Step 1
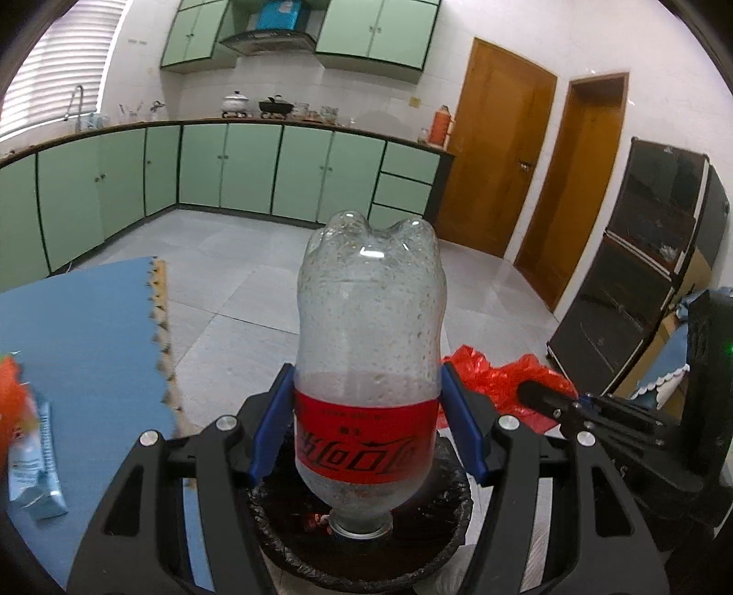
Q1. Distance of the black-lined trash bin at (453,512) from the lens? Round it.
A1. 0.3m

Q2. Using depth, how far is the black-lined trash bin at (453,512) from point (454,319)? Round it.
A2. 1.1m

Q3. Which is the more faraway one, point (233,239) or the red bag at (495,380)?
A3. Point (233,239)

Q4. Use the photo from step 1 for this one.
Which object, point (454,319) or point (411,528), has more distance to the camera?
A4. Point (454,319)

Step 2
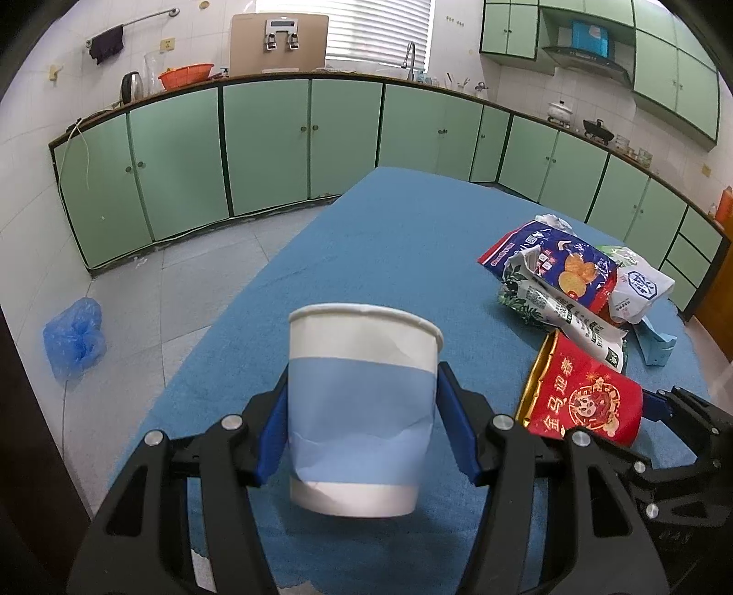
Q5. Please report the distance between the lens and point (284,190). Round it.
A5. 1.4m

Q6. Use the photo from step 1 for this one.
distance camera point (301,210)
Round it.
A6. 2.0m

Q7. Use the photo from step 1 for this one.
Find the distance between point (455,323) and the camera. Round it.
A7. 1.4m

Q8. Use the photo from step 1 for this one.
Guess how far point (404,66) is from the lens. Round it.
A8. 1.5m

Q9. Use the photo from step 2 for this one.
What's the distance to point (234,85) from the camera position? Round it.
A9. 0.9m

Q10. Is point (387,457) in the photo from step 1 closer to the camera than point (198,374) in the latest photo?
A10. Yep

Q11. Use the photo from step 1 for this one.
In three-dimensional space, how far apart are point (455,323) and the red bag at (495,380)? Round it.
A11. 1.2m

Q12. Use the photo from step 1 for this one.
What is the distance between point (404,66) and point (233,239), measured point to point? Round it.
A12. 1.7m

